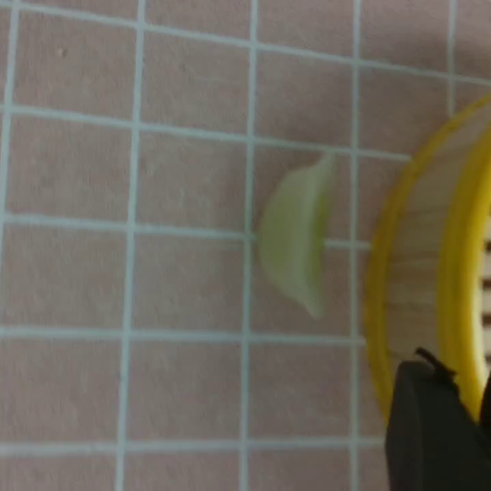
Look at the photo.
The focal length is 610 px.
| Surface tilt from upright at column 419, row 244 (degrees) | 5 |
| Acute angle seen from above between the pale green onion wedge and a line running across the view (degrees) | 84 |
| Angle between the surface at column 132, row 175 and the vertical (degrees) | 90 |
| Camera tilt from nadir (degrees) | 19 |
